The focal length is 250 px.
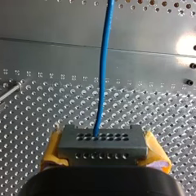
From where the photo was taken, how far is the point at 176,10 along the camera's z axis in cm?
40.9

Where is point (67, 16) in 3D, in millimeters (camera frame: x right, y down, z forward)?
(-51, -134, 411)

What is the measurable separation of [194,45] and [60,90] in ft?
0.810

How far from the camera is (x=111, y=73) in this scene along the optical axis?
0.438 metres

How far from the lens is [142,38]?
0.421 meters

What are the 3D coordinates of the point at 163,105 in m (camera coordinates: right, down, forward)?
(0.122, 0.014, 0.457)

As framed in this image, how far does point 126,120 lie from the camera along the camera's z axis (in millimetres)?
463

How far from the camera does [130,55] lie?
16.89 inches

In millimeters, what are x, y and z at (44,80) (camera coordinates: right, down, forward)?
(-96, -31, 441)

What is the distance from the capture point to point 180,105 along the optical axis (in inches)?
17.88

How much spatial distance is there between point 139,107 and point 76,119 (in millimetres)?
120

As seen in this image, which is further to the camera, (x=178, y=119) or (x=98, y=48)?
(x=178, y=119)

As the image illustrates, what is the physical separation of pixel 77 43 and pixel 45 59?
62 mm

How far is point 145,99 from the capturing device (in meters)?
0.451

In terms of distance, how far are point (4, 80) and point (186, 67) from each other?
323mm

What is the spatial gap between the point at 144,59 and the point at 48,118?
0.675ft

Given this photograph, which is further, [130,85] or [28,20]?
[130,85]

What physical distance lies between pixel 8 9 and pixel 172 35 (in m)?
0.275

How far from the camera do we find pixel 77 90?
0.446m

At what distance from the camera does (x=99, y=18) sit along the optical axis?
1.352 ft
